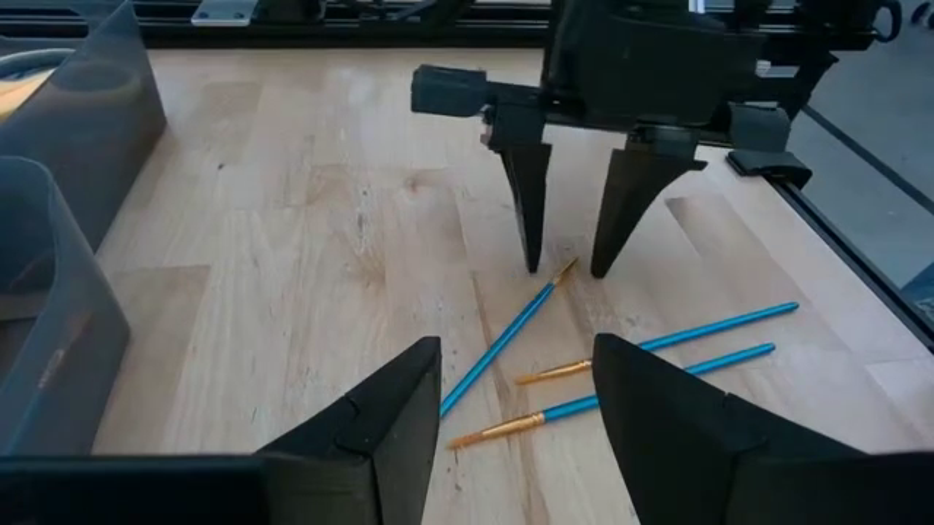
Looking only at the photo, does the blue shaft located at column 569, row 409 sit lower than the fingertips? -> Yes
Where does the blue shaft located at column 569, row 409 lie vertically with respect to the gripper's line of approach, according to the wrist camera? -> 7.5cm down
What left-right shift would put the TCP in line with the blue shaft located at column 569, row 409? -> 3.3cm right
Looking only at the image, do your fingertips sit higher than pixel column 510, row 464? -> Yes
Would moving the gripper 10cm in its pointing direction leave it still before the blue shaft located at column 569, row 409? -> No
